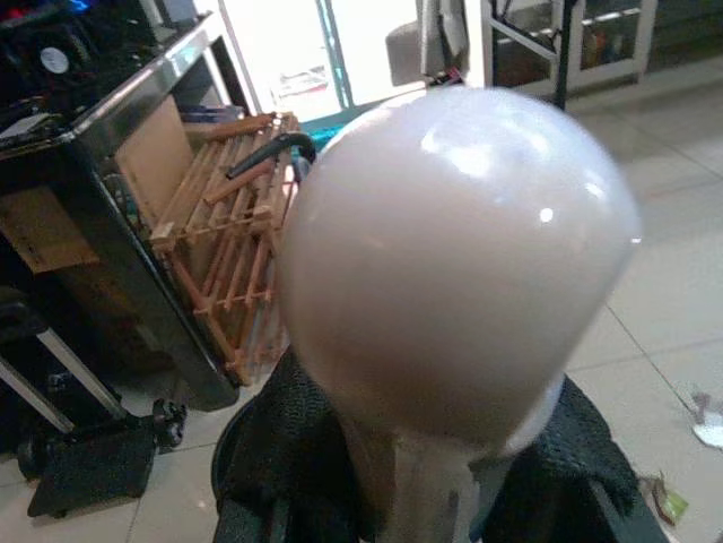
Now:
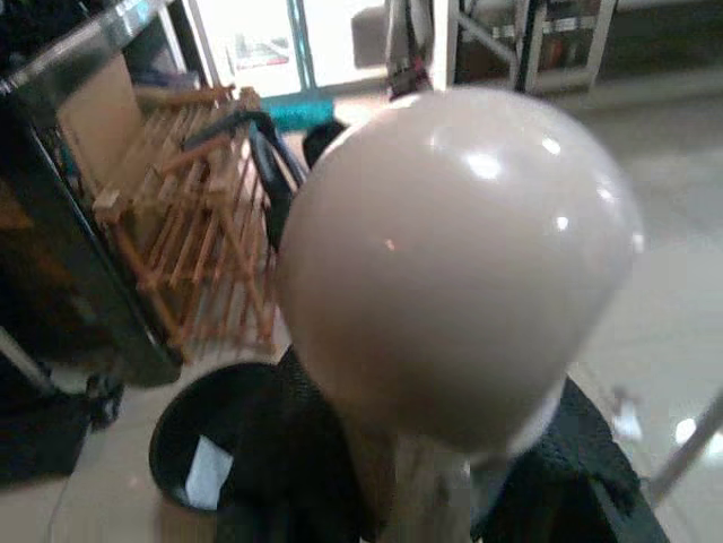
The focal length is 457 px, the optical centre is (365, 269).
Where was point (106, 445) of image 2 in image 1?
[173, 466]
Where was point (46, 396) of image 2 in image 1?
[118, 419]
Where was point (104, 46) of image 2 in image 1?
[155, 90]
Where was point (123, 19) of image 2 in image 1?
[172, 63]
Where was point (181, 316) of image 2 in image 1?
[236, 339]
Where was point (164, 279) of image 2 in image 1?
[218, 304]
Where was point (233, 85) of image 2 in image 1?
[274, 113]
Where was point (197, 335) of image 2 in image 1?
[252, 357]
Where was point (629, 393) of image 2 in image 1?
[714, 400]
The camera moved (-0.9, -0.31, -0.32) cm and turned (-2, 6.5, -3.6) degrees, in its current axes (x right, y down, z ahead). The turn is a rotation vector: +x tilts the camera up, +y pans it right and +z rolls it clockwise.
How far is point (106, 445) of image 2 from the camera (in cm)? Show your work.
In image 1: (173, 466)
Lens distortion: small
With the camera's turn undone = (173, 466) rotated by (2, -6.5, 3.6) degrees = (100, 444)
Disparity in x = 100 - 106 = -6 px, too small to triangulate
Depth by eye: about 90.0 cm
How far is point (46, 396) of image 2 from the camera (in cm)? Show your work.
In image 1: (118, 419)
Lens distortion: small
With the camera's turn undone = (118, 419) rotated by (2, -6.5, 3.6) degrees = (40, 393)
Disparity in x = 40 - 46 = -6 px, too small to triangulate
Depth by eye: about 90.1 cm
